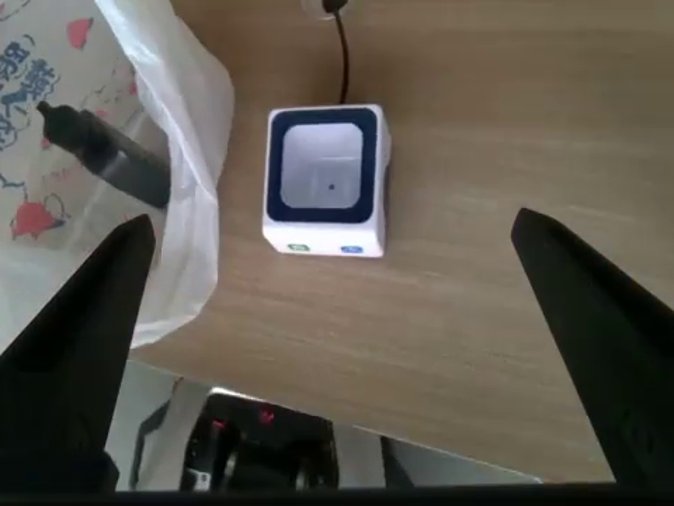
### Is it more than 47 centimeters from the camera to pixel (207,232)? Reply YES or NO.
NO

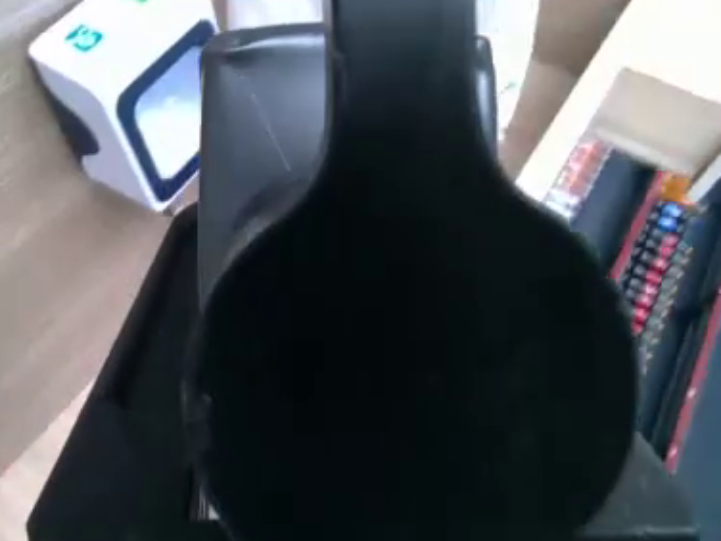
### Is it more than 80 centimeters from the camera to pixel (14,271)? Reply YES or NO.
NO

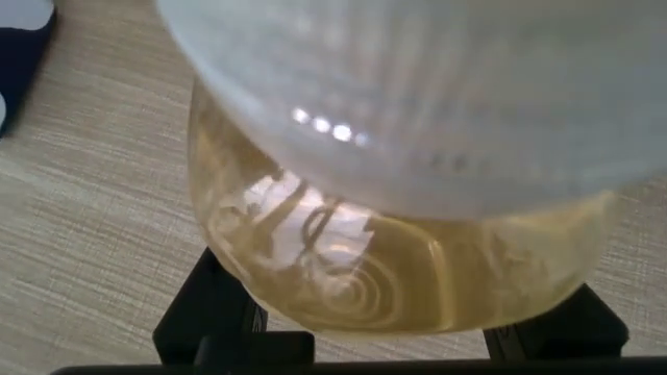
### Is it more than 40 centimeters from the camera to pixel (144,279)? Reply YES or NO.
NO

